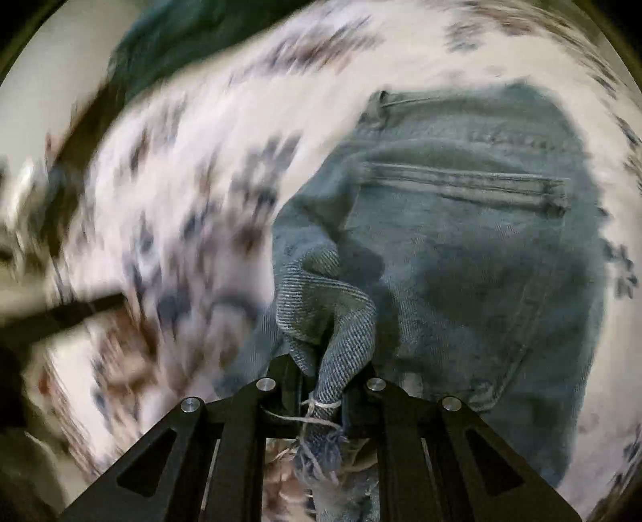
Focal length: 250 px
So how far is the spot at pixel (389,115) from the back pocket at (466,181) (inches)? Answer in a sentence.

In the real scene, the spot at pixel (389,115) and the back pocket at (466,181) are separated by 3.0 in, point to point.

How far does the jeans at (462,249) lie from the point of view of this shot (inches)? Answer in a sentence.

The depth of the jeans at (462,249) is 4.4 in.

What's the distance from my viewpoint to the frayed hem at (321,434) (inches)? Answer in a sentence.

The distance between the camera and the frayed hem at (321,434) comes out to 2.8 in.

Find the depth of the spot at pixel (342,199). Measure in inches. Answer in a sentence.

Measured from the camera, the spot at pixel (342,199) is 5.7 in away.

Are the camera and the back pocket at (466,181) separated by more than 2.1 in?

yep

